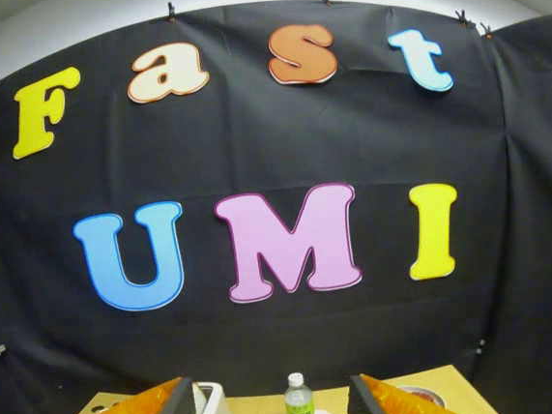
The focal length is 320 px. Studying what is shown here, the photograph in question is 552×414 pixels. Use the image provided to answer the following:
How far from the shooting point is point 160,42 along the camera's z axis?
0.791m

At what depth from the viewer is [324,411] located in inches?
23.55

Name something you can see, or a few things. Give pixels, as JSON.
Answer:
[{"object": "clear plastic bottle", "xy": [300, 406]}]

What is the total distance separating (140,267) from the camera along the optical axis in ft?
2.517

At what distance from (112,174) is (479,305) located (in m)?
1.170

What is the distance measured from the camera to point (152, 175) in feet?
2.534

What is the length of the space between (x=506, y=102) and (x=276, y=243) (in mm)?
943

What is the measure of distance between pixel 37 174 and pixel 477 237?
133.8cm

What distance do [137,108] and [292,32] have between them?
50.1cm

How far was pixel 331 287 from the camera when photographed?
0.783 meters

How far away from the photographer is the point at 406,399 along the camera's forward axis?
0.099 m

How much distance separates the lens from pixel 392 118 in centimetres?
80.5

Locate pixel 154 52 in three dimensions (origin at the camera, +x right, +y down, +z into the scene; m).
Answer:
(-0.347, -0.544, 0.787)

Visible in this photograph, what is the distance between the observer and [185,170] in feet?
2.545

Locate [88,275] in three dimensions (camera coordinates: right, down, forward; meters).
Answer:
(-0.530, 0.197, 0.761)
